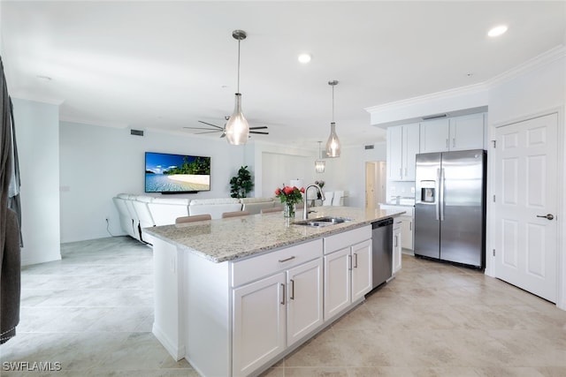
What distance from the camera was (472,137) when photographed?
3.97 m

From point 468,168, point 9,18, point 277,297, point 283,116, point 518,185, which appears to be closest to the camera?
point 277,297

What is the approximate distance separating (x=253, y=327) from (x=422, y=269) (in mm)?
3166

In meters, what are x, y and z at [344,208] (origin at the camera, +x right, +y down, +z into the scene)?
(0.88, 0.29, 3.74)

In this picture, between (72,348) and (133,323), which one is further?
(133,323)

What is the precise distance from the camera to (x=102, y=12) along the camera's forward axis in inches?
81.1

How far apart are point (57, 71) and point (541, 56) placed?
17.9 ft

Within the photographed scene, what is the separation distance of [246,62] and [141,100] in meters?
2.32

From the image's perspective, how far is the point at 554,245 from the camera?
2742mm

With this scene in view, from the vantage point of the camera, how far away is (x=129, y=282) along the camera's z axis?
329 cm

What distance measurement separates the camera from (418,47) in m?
2.58

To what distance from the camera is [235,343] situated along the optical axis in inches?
58.8

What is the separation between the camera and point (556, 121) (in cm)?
272

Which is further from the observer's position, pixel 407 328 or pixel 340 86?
pixel 340 86

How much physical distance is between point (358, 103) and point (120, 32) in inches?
136

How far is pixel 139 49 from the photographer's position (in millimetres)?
2623

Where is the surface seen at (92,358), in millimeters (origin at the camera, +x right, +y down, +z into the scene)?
(-1386, 1242, 1893)

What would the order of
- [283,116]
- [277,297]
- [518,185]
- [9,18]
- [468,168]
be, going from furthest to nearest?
[283,116] → [468,168] → [518,185] → [9,18] → [277,297]

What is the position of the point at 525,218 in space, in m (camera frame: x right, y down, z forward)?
(2.84, 0.35, 3.05)

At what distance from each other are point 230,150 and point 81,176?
3840 millimetres

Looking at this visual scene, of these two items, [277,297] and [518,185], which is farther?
[518,185]

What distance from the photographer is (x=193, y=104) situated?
14.7ft

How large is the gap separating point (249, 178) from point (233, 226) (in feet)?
19.0
